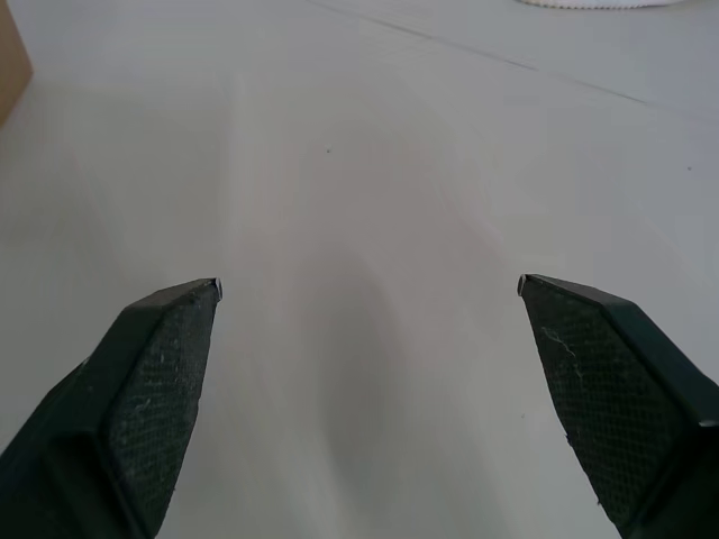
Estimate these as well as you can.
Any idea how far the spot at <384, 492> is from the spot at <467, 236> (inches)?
About 3.9 in.
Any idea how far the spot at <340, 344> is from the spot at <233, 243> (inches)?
About 2.1 in.
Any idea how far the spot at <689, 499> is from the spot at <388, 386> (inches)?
About 3.0 in.
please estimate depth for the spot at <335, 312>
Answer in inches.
I'd say 5.5 in.
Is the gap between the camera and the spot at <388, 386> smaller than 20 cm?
yes
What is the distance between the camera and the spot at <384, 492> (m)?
0.109 m, roughly.
